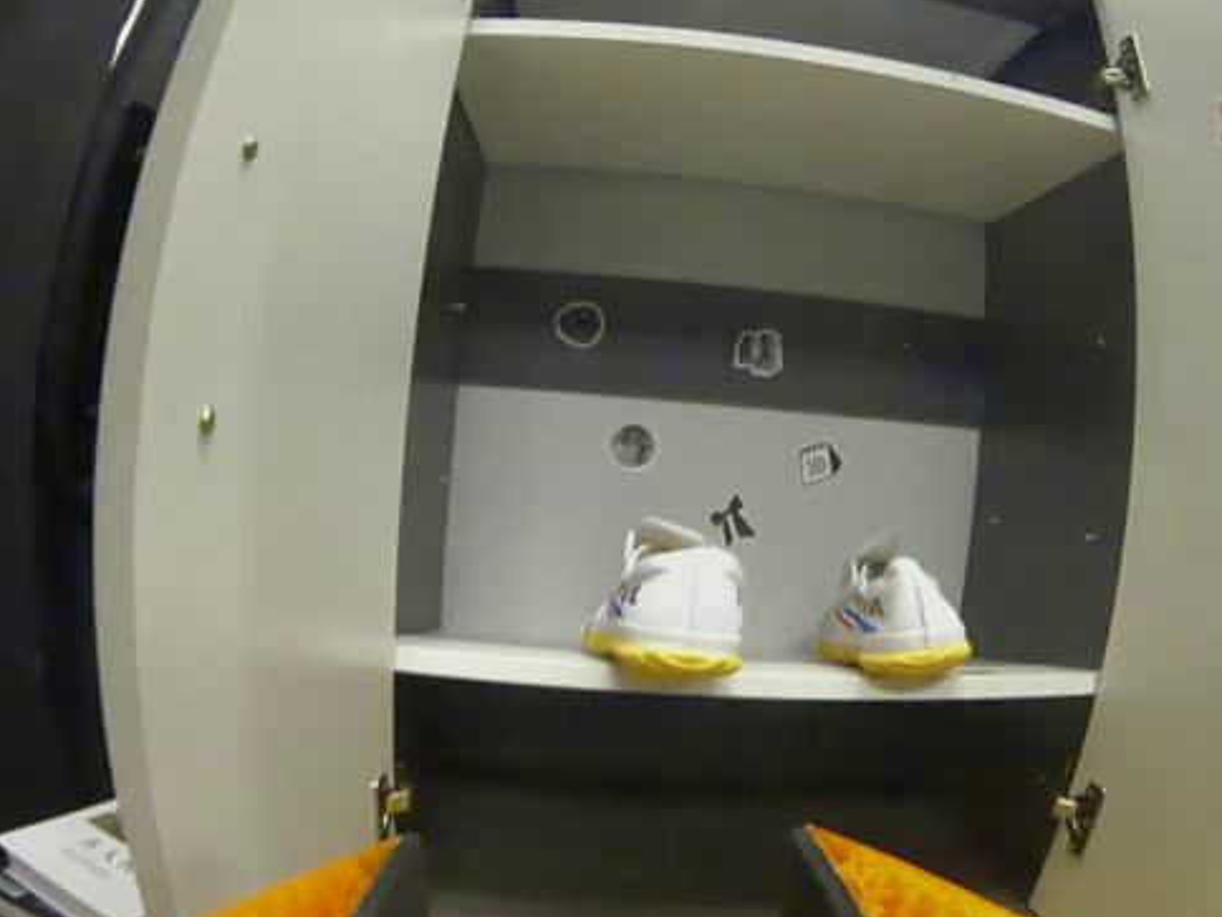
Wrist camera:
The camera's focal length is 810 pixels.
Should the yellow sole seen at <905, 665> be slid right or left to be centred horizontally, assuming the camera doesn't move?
Left.

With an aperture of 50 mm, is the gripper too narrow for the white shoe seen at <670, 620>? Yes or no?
Yes.

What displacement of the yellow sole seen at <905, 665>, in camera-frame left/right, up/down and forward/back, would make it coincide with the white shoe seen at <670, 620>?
Left: 125 mm / up: 36 mm / back: 33 mm.

